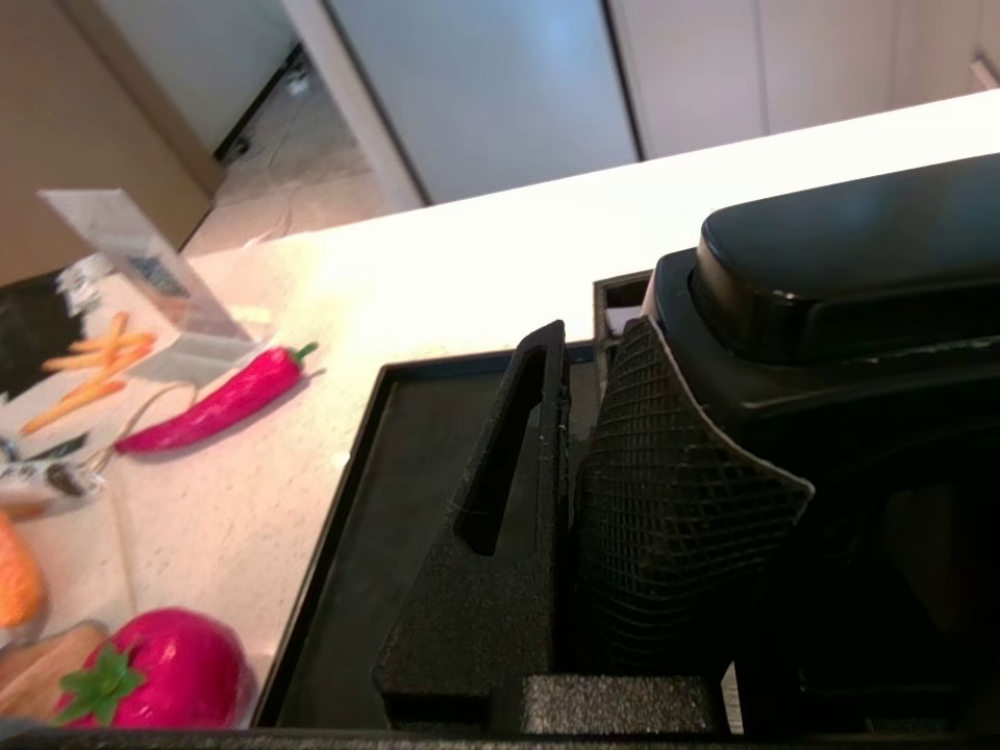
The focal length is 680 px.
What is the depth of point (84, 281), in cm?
73.0
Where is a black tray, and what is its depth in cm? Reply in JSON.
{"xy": [433, 394], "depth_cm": 46.8}
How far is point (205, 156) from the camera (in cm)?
288.6
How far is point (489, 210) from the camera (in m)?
0.601
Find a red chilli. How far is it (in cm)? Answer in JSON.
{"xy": [271, 373], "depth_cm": 50.4}
